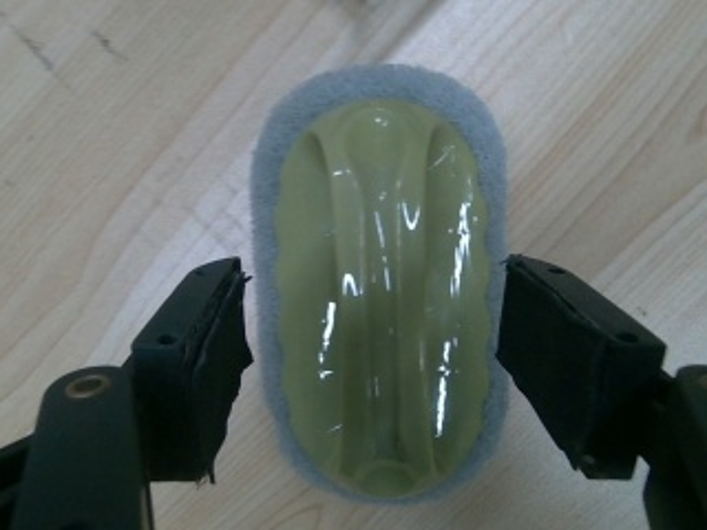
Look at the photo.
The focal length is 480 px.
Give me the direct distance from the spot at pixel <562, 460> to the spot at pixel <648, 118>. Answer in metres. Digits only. 0.119
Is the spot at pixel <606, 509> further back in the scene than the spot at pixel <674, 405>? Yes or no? Yes
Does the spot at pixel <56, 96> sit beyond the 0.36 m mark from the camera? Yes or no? No
